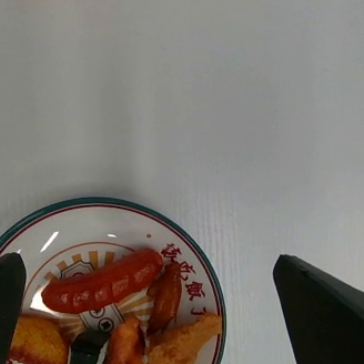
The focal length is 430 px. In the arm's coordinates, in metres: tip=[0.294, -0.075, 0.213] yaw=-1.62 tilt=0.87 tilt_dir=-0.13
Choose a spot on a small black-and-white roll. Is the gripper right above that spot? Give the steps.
Small black-and-white roll: at (87, 361)
Where the gripper would land: (132, 233)
Gap right in the image ≈ -0.032 m
Gap up in the image ≈ -0.089 m
Image right, in the arm's axes = (cos(yaw), sin(yaw)) = (cos(-1.62), sin(-1.62)) = (-0.049, -0.999)
Image up, in the arm's axes = (-sin(yaw), cos(yaw)) = (0.999, -0.049)
Move = gap right * image right + gap up * image up = -0.032 * (-0.049, -0.999) + (-0.089) * (0.999, -0.049) = (-0.087, 0.036) m
New position = tip + move = (0.294, -0.075) + (-0.087, 0.036) = (0.207, -0.039) m
Distance to move = sqrt((-0.087)^2 + 0.036^2) = 0.094 m
Lined up (within 0.02 m)? 0.094 >= 0.02, so no
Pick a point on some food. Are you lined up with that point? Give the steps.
Food: at (101, 281)
Where the gripper would land: (132, 233)
Gap right in the image ≈ -0.022 m
Gap up in the image ≈ -0.035 m
Image right, in the arm's axes = (cos(yaw), sin(yaw)) = (cos(-1.62), sin(-1.62)) = (-0.049, -0.999)
Image up, in the arm's axes = (-sin(yaw), cos(yaw)) = (0.999, -0.049)
Move = gap right * image right + gap up * image up = -0.022 * (-0.049, -0.999) + (-0.035) * (0.999, -0.049) = (-0.034, 0.024) m
New position = tip + move = (0.294, -0.075) + (-0.034, 0.024) = (0.260, -0.051) m
Distance to move = sqrt((-0.034)^2 + 0.024^2) = 0.042 m
Lined up (within 0.02 m)? 0.042 >= 0.02, so no
